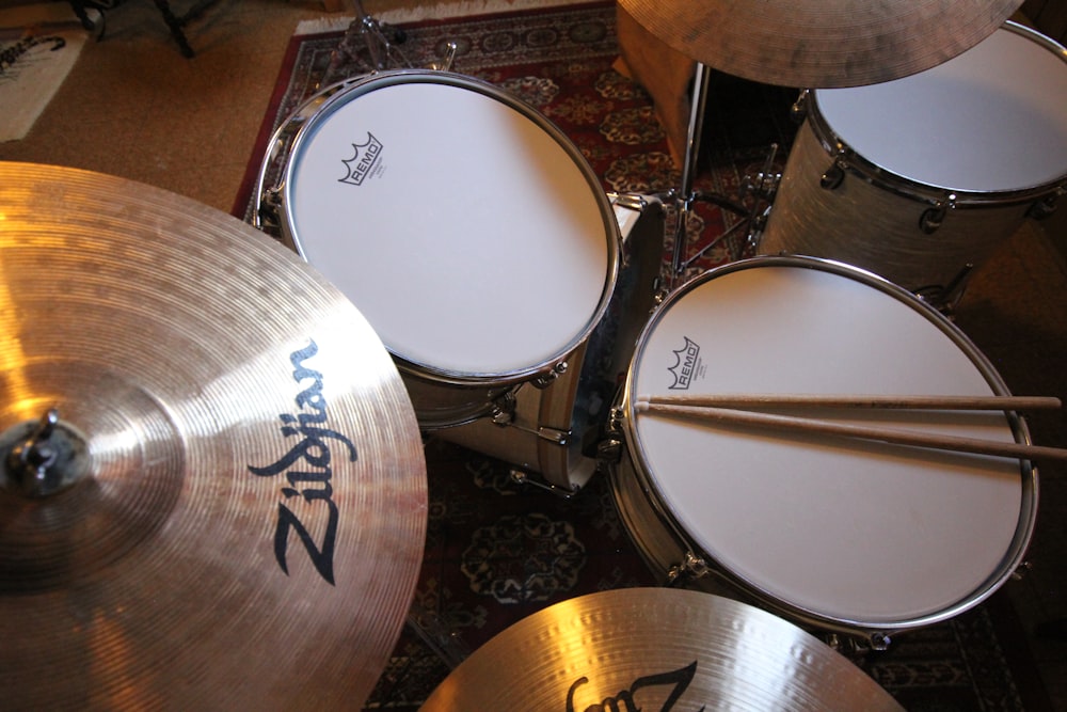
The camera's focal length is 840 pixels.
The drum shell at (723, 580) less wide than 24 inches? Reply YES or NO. YES
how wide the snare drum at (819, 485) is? 14.3 inches
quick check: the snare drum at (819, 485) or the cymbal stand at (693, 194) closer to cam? The snare drum
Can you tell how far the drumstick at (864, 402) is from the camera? 28.1 inches
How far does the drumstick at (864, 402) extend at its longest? 14.1 inches
